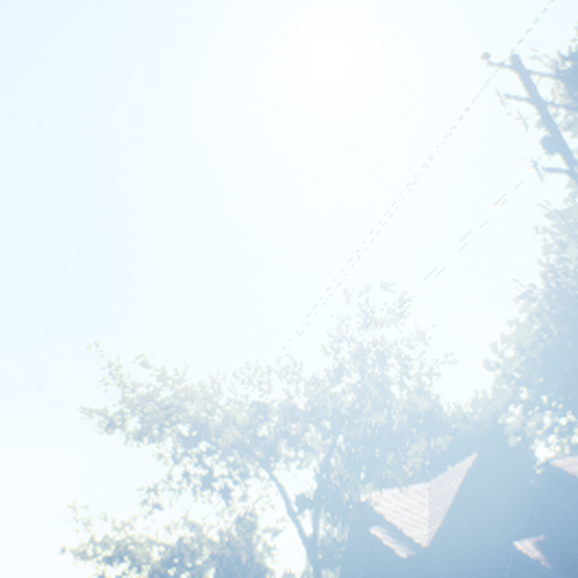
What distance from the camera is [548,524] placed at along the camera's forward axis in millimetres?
29365

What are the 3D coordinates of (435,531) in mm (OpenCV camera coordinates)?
(8066, 12906, 37148)

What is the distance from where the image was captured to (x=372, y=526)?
39.3 meters

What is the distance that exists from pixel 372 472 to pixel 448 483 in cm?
1315

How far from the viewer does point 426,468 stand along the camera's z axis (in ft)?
243

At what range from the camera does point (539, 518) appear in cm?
2982

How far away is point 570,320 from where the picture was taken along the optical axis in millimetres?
14404

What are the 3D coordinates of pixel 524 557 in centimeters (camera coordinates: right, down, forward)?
(991, 1107, 2842)

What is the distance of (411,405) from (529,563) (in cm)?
4772

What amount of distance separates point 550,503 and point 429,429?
4748 centimetres

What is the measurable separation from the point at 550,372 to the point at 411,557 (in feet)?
83.0

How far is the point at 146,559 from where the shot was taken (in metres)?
57.6

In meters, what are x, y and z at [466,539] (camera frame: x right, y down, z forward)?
(9.97, 13.77, 38.09)

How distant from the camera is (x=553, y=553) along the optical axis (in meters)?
28.2

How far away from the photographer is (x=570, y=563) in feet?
89.7

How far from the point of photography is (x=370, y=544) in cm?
3931
